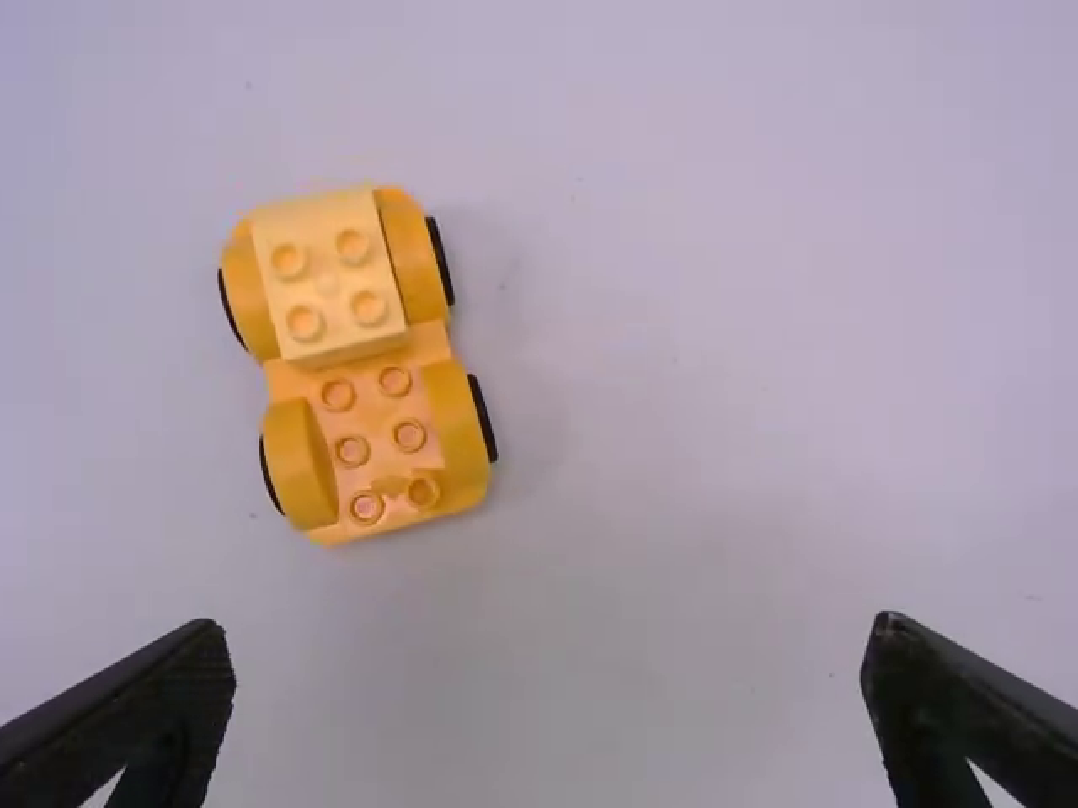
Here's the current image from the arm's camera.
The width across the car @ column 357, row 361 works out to 2.0 inches.
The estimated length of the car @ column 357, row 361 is 3.6 inches.
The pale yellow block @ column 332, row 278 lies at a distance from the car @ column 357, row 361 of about 1.0 inches.
